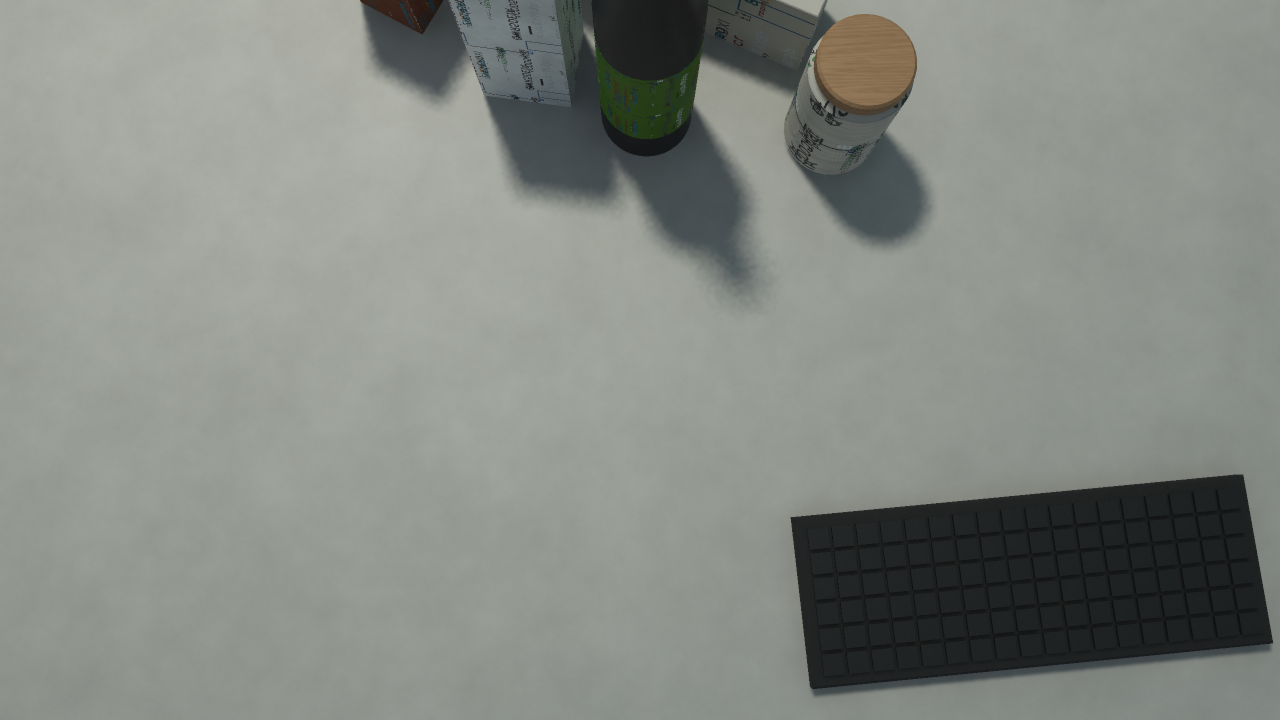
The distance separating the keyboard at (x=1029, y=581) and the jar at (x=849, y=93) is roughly 397 mm.
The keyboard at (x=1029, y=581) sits 750 mm from the camera.
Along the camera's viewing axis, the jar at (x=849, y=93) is 672 mm out.
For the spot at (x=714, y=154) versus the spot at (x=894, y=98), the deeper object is the spot at (x=714, y=154).
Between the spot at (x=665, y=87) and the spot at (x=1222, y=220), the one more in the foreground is the spot at (x=665, y=87).
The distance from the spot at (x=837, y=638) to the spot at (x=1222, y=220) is 472 mm.
